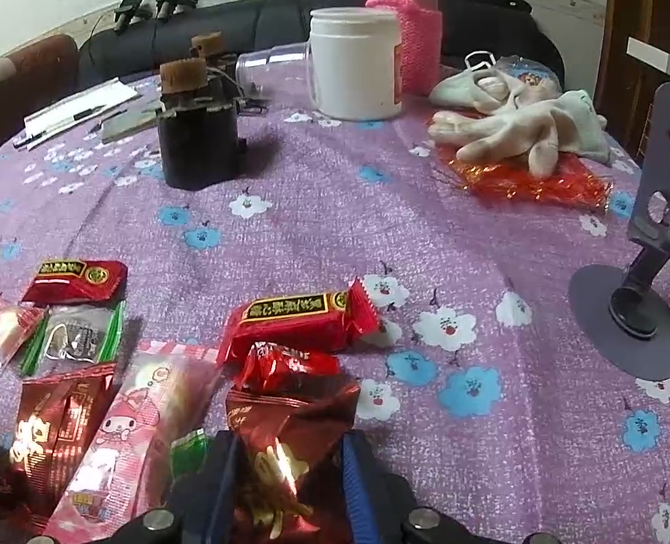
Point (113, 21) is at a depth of 1326 mm.
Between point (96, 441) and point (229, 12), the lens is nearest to point (96, 441).
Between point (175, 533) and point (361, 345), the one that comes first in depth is point (175, 533).
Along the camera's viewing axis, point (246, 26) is 1205 mm out.
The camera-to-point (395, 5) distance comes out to 356 mm.
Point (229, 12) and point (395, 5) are 1174 mm apart.
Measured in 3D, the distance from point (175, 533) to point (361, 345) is 114 mm.
